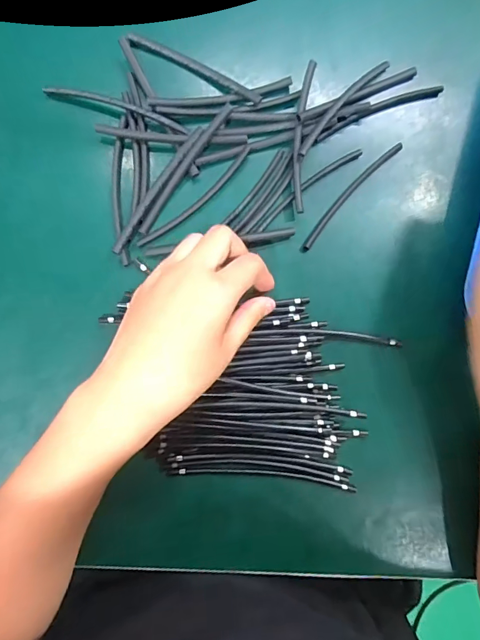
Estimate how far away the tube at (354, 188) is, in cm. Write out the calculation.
Edge pixels: (398, 143), (300, 250)
True size ≈ 11.6 cm
Size in pixels = √((398 - 300)² + (250 - 143)²) = 145 px
Focal length ≈ 420 px
Depth = focal length · true size / size in pixels = 420 · 11.6 / 145 = 33.6 cm
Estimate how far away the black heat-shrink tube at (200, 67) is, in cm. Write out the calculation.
Edge pixels: (127, 36), (261, 99)
True size ≈ 11.6 cm
Size in pixels = √((261 - 127)² + (99 - 36)²) = 148 px
Depth = focal length · true size / size in pixels = 420 · 11.6 / 148 = 32.9 cm
